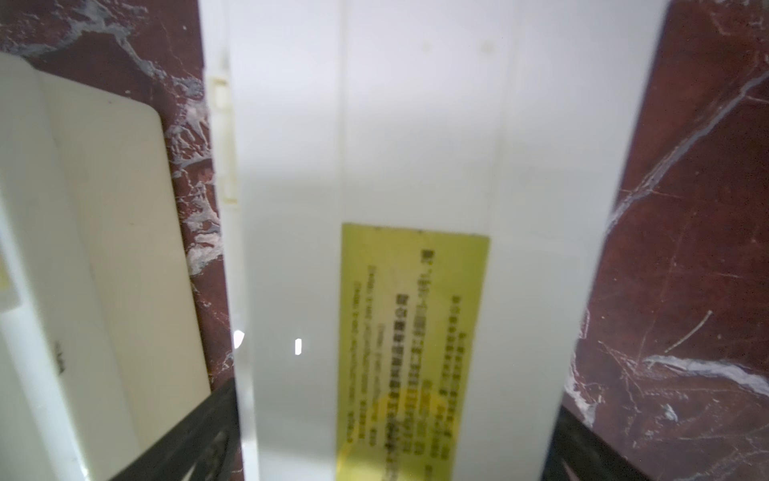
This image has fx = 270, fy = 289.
(1) How far off is the yellow-green label at (412, 274) from the hand's fingertips? Round it.
Solution: 6cm.
